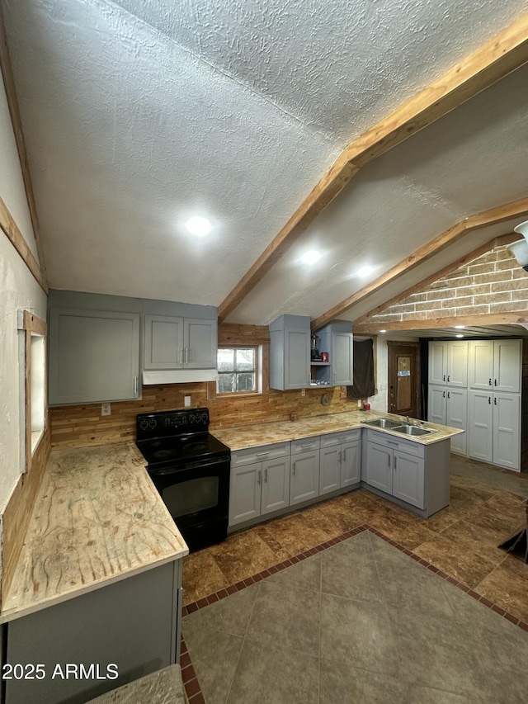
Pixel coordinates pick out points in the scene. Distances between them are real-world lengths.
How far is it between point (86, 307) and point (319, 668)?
2.97 m

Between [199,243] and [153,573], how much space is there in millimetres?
1981

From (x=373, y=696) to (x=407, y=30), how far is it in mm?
3079

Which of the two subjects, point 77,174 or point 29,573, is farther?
point 77,174

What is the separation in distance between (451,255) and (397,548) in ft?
9.87

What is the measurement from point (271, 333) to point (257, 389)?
2.49ft

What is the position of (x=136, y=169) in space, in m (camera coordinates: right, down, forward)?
(-0.66, -0.95, 1.51)

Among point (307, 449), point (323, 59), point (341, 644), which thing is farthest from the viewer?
point (307, 449)

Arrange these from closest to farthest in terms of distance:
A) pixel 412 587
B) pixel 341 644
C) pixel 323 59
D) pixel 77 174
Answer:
pixel 323 59
pixel 77 174
pixel 341 644
pixel 412 587

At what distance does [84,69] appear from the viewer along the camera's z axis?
3.61 ft

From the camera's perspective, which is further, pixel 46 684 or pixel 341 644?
pixel 341 644

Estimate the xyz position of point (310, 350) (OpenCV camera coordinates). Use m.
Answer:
(0.63, -0.02, 3.93)

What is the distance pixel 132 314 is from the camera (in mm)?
2648

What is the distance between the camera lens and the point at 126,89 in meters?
1.18

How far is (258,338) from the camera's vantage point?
3791 mm

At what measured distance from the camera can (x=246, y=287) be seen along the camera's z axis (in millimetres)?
2629

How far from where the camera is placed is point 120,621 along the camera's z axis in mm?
1303

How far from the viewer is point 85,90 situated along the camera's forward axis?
3.80ft

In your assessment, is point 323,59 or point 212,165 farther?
point 212,165

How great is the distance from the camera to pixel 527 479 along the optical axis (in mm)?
4242

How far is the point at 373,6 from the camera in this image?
976 millimetres

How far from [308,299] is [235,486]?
215 cm

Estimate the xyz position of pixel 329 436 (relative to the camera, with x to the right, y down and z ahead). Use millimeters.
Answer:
(804, 1031, 3564)
